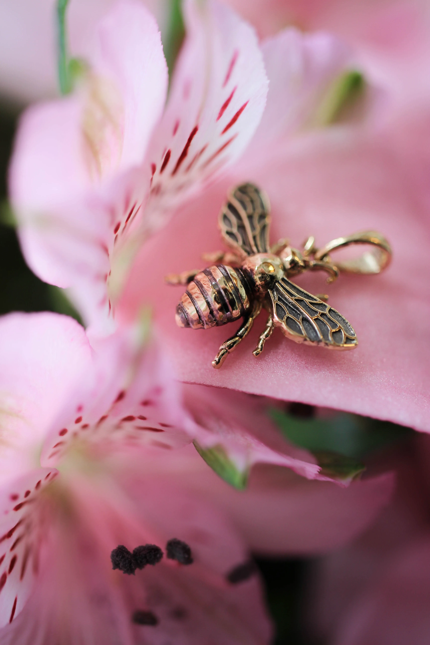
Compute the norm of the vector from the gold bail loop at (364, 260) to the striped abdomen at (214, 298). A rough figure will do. 22 mm
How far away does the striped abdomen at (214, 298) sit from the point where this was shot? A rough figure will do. 90 mm
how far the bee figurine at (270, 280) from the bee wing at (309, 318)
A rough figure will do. 7 mm
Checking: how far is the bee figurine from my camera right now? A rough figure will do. 95 mm
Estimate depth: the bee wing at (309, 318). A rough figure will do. 91 mm
